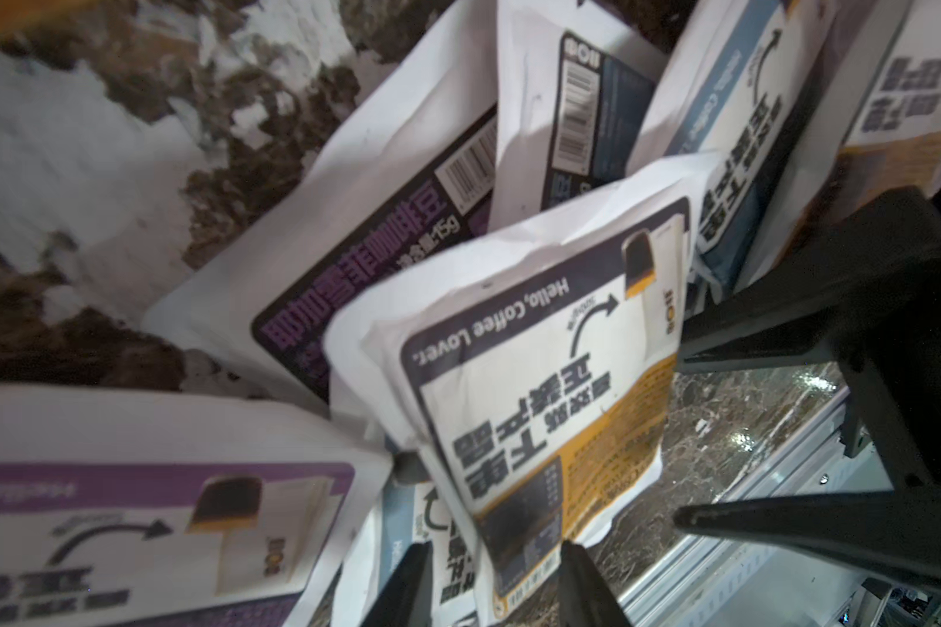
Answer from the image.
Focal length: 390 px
Question: Is the orange-labelled white puffy pouch near (x=532, y=406) within a radius of 3 inches around the gripper fingertips?
Answer: yes

